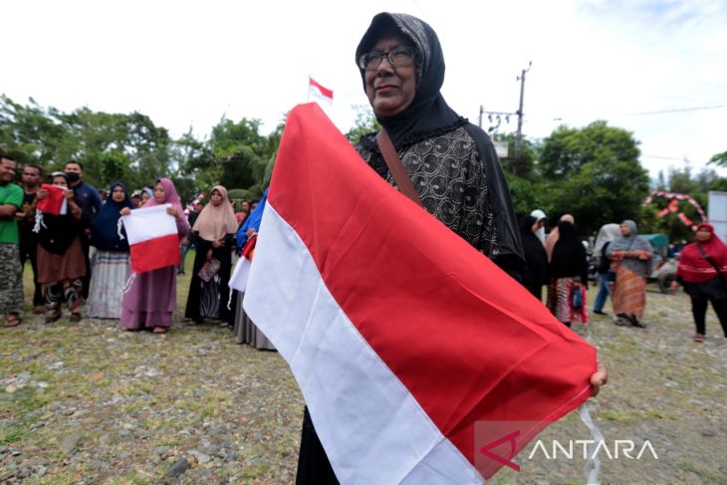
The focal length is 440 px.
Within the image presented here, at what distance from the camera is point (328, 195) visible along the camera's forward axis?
1421 mm

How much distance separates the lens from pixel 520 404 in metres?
1.10

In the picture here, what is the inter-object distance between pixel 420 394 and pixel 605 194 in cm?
2795

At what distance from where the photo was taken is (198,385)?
4297 millimetres

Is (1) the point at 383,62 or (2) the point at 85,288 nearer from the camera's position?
(1) the point at 383,62

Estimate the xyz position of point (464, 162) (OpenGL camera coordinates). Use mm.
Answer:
(356, 281, -1548)

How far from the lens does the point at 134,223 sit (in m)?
6.18

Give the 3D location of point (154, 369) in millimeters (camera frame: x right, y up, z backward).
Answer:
(-2228, -1361, -4688)

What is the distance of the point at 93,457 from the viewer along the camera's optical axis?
289cm

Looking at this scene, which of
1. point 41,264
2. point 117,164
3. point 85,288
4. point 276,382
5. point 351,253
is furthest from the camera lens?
point 117,164

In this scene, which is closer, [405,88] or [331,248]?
[331,248]

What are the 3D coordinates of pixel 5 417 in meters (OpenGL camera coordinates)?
(-2.74, -1.34, -3.37)

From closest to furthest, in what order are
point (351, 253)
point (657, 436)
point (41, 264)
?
point (351, 253), point (657, 436), point (41, 264)

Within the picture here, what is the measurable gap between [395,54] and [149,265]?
18.3 ft

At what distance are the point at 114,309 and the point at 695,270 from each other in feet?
31.5

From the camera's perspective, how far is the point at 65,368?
4527 mm

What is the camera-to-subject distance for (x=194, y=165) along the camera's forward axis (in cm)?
3100

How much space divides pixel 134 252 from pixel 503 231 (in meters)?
5.85

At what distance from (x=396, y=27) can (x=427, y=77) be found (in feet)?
0.68

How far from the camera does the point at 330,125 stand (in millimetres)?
1623

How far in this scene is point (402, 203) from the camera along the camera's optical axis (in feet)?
4.28

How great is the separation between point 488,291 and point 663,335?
8829 mm

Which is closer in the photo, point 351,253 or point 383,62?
point 351,253
